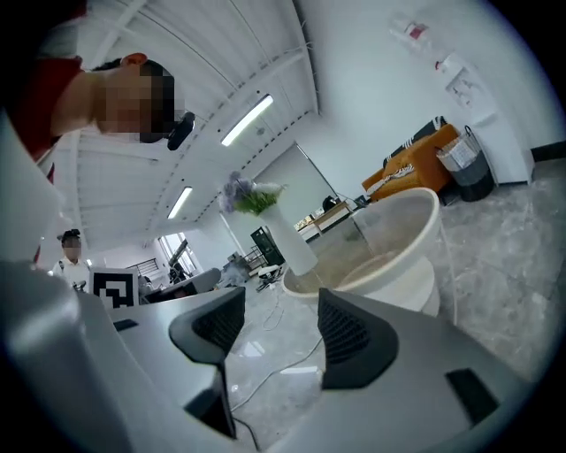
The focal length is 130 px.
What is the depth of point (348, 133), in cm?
244.2
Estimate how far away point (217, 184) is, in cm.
352.7
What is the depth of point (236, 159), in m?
3.127
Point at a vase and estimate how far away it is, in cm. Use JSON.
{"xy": [295, 250], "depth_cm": 38.9}
